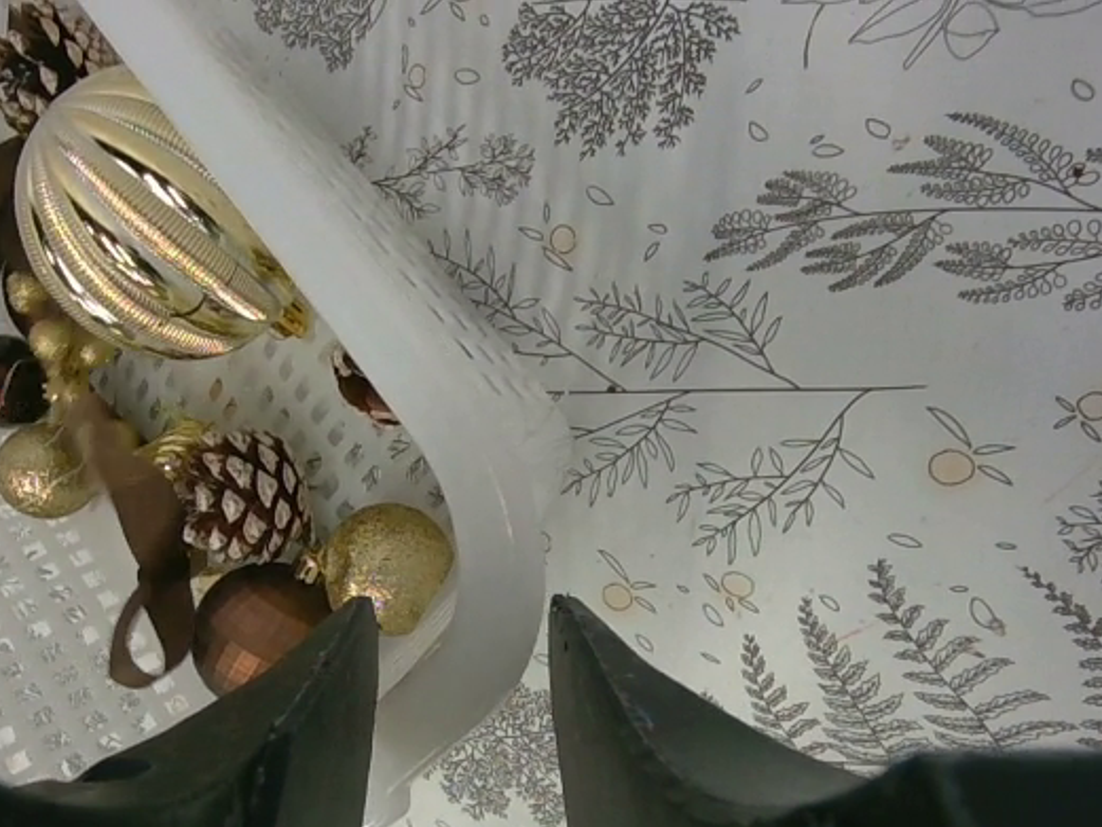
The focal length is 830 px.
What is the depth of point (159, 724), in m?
0.299
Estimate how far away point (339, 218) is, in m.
0.126
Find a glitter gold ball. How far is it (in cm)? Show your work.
Location: (41, 472)
Edge pixels: (15, 432), (63, 516)
Span in pixels = sqrt((63 - 15)^2 + (516 - 432)^2) = 97 px
Actual span: about 3.7 cm
Depth = focal length * actual span / span in pixels = 830 * 3.7 / 97 = 31.7 cm
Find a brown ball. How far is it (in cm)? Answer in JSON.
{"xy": [256, 614], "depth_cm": 25.1}
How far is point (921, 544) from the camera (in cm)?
18.5
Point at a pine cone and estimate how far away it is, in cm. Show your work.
Location: (242, 487)
Edge pixels: (241, 432), (250, 561)
Span in pixels = sqrt((250 - 241)^2 + (561 - 432)^2) = 129 px
Actual span: about 4.0 cm
Depth = focal length * actual span / span in pixels = 830 * 4.0 / 129 = 25.7 cm
